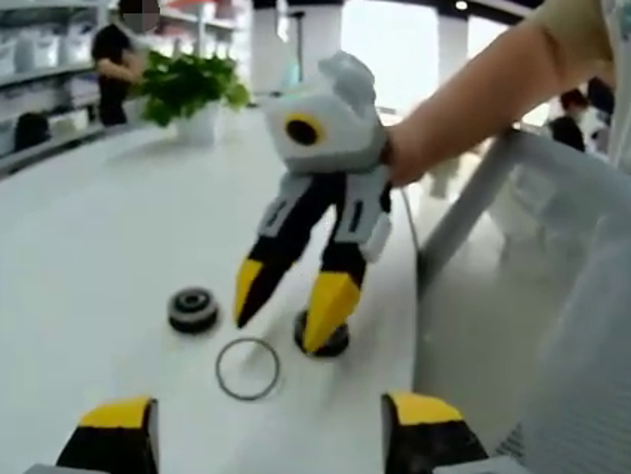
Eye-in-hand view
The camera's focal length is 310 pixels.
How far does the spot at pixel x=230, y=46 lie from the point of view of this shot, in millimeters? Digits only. 3831
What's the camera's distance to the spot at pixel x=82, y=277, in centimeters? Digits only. 27
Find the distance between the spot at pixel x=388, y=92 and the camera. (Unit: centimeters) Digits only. 483
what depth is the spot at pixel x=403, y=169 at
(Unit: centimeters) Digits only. 27
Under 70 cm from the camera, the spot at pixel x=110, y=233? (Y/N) Y
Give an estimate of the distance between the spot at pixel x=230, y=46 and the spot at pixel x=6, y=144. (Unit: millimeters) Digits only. 3425
